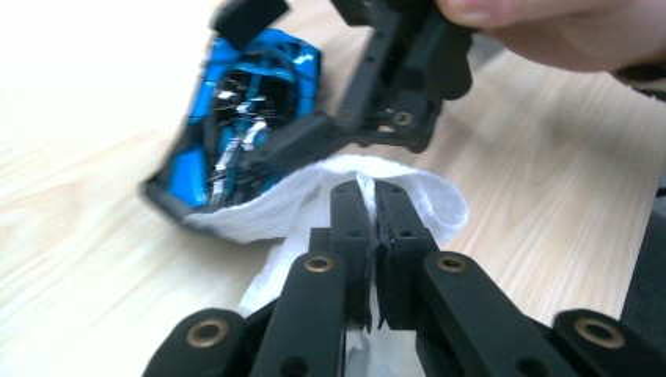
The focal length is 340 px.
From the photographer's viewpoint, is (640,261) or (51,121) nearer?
(51,121)

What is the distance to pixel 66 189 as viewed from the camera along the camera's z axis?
166 mm

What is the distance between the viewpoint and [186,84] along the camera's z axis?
21.0 centimetres

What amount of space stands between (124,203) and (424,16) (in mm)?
161

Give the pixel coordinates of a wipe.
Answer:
(314, 195)

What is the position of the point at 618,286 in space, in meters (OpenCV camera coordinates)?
(0.163, 0.056, 0.194)

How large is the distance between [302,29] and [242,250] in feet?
0.568

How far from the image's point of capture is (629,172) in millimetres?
241

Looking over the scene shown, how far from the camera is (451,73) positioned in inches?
5.55

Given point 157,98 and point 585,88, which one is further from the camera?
point 585,88

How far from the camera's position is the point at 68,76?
0.198 m

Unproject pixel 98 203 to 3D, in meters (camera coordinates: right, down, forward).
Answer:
(-0.115, 0.007, 0.166)

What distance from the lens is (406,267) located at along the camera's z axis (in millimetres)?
73

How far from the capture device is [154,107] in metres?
0.198

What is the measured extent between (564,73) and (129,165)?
0.330 m

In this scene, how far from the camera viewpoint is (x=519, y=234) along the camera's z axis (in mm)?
199

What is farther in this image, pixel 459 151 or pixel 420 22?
pixel 459 151

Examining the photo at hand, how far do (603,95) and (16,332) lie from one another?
0.402 m
